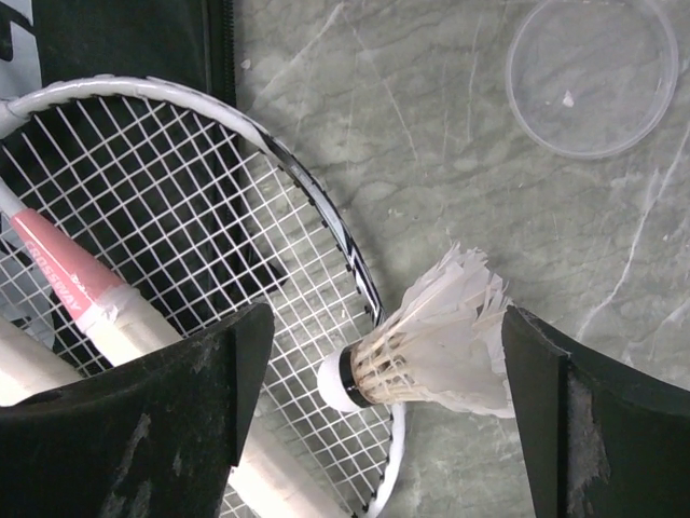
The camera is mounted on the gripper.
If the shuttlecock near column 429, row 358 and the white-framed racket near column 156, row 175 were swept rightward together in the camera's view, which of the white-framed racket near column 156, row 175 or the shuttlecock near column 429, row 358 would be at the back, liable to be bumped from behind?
the white-framed racket
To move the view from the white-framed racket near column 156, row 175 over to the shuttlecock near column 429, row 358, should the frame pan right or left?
right
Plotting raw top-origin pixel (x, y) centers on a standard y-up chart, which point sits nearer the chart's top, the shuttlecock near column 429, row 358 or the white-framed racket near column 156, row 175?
the shuttlecock
